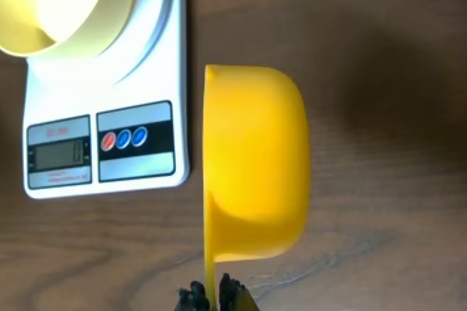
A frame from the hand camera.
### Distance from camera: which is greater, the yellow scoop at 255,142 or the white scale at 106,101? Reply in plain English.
The white scale is the farther one.

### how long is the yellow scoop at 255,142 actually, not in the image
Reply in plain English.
49 mm or so.

